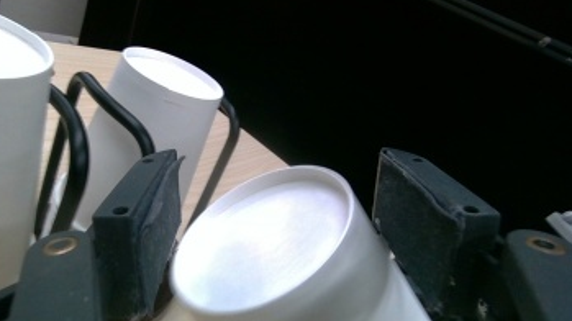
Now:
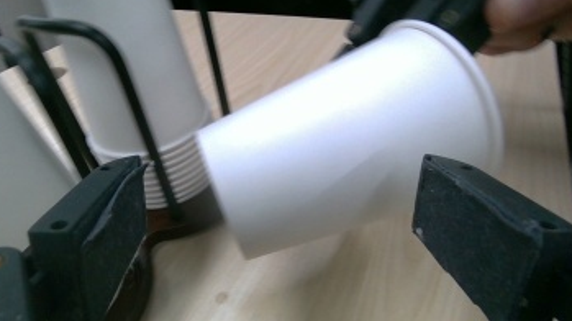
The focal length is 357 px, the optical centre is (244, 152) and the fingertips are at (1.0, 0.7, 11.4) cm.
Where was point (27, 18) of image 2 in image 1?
[87, 77]
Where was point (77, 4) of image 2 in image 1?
[144, 102]
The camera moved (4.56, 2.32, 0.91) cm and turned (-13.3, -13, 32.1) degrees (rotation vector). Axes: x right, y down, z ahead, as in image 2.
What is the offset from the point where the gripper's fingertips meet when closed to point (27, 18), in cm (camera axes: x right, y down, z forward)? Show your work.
Match in image 1: (87, 77)
Lens distortion: small
Without the rotation = (87, 77) rotated by (13.3, 13, -32.1) degrees = (131, 72)
Disparity in x = 131 - 27 = 104 px
Pixels from centre = 131 - 244 = -113 px
Depth = (focal length * move right - pixels from centre * move ahead) / disparity = (357 * 4.56 - (-113) * 0.91) / 104 = (1627.92 - (-102.83)) / 104 = 1730.75 / 104 = 16.6 cm
Right of the camera = (x - centre x) * depth / focal length = (27 - 244) * 16.6 / 357 = -10.1 cm
Down from the camera = (y - centre y) * depth / focal length = (18 - 152) * 16.6 / 357 = -6.2 cm
Offset = (right, down, depth) - fingertips = (-10.1, -6.2, 16.6) - (1.0, 0.7, 11.4) = (-11.1, -6.9, 5.2) cm
Between the fingers? no
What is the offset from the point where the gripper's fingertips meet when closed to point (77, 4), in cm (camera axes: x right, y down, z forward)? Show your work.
Match in image 1: (144, 102)
Lens distortion: small
Without the rotation = (144, 102) rotated by (13.3, 13, -32.1) degrees = (188, 62)
Disparity in x = 188 - 77 = 111 px
Pixels from centre = 188 - 244 = -56 px
Depth = (focal length * move right - pixels from centre * move ahead) / disparity = (357 * 4.56 - (-56) * 0.91) / 111 = (1627.92 - (-50.96)) / 111 = 1678.88 / 111 = 15.1 cm
Right of the camera = (x - centre x) * depth / focal length = (77 - 244) * 15.1 / 357 = -7.1 cm
Down from the camera = (y - centre y) * depth / focal length = (4 - 152) * 15.1 / 357 = -6.3 cm
Offset = (right, down, depth) - fingertips = (-7.1, -6.3, 15.1) - (1.0, 0.7, 11.4) = (-8.1, -7.0, 3.7) cm
Between the fingers? no
